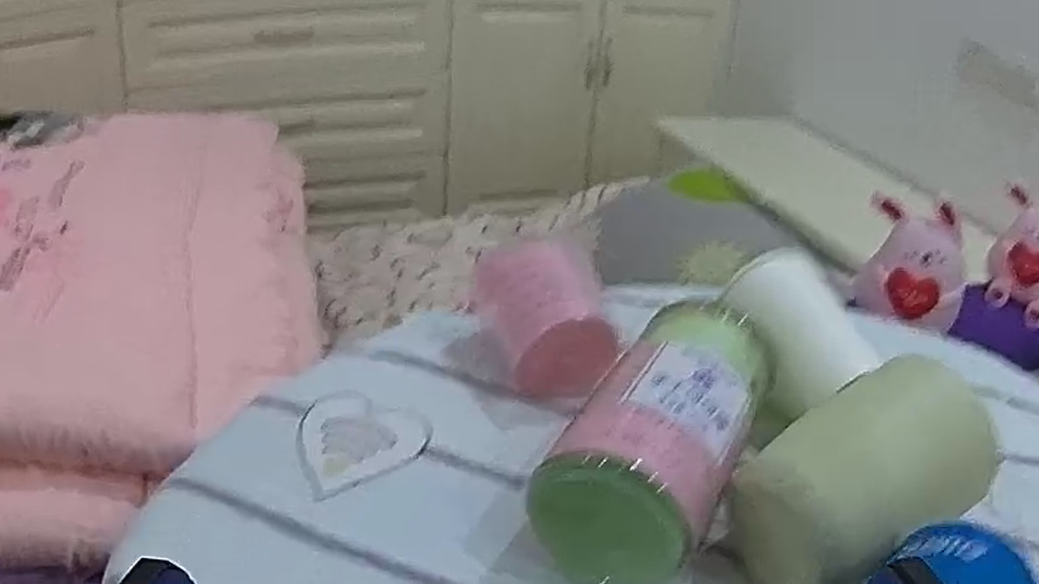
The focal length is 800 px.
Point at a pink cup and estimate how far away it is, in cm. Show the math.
Location: (532, 292)
Edges: (519, 240), (567, 397)
Size in the image = √((567 - 519)² + (397 - 240)²) = 164 px
Actual size ≈ 8.2 cm
Depth = focal length × actual size / size in the image = 800 × 8.2 / 164 = 40.0 cm
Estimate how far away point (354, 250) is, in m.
1.490
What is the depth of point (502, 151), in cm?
203.0
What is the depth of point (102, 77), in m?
1.597
